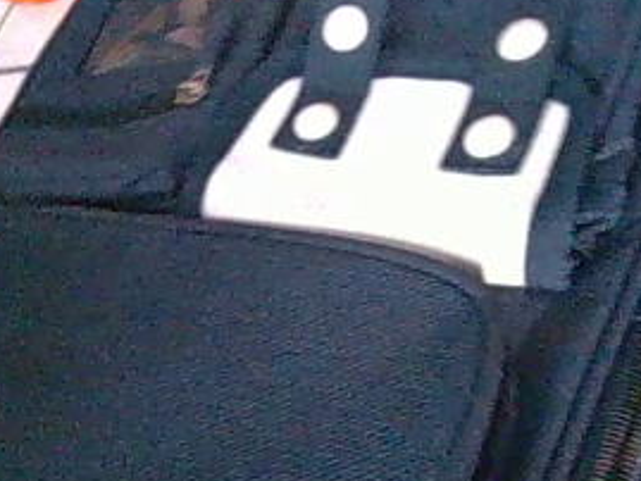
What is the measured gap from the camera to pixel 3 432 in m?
0.278

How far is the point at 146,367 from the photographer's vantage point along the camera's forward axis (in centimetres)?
26.8

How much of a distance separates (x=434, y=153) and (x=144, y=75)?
0.139 metres

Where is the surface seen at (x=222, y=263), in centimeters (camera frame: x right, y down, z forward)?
(-2.9, 0.7, 27.6)

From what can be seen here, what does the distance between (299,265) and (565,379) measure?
8.0 cm

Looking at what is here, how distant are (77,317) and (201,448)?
7.8 centimetres

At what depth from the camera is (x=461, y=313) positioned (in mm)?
230

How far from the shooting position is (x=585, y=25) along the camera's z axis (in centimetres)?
27.1

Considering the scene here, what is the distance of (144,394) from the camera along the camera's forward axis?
26.3 centimetres

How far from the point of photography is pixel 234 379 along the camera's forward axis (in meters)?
0.249

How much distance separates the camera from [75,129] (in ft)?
1.186

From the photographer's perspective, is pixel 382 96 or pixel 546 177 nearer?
pixel 546 177

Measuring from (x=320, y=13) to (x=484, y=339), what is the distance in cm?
14.4

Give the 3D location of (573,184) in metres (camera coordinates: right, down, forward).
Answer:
(0.065, -0.014, 0.245)

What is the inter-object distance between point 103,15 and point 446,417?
0.266m

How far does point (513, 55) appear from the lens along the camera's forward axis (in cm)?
27.9

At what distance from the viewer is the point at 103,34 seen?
0.398 metres

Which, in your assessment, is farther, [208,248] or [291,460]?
[208,248]

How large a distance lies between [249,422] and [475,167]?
0.094 meters

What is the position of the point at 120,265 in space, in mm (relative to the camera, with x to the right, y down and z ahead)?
(-64, 8, 299)

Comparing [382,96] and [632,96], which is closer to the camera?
[632,96]
